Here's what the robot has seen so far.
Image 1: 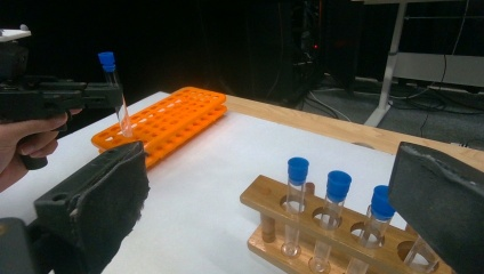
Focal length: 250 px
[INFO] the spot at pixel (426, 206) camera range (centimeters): 7.3
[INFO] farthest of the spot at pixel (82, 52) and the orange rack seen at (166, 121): spot at pixel (82, 52)
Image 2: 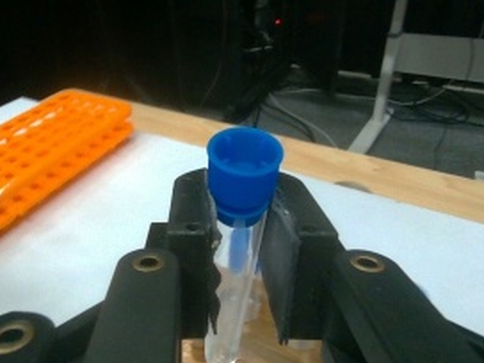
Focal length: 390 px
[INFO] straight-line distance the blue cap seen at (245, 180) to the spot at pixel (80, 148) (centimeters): 39.9
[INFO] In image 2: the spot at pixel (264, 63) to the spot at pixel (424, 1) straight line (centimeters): 70.2
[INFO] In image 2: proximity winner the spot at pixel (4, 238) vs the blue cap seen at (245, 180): blue cap seen at (245, 180)
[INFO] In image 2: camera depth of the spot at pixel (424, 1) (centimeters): 166.9
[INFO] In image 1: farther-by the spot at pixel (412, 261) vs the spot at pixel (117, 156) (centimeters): 8.4
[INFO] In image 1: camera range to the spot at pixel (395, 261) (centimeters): 16.2
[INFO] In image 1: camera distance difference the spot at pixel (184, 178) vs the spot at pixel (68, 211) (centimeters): 33.1
